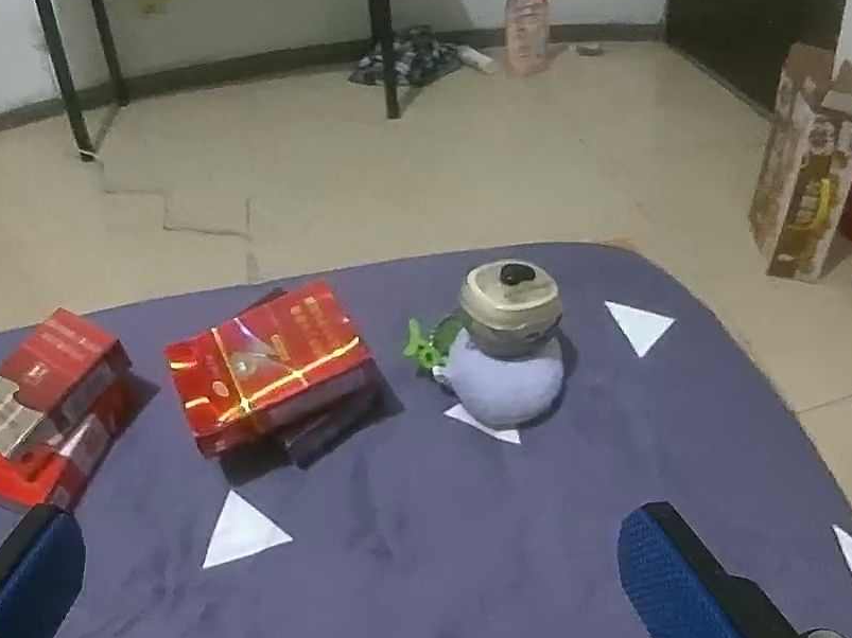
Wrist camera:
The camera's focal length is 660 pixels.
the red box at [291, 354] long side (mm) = 96
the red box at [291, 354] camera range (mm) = 335
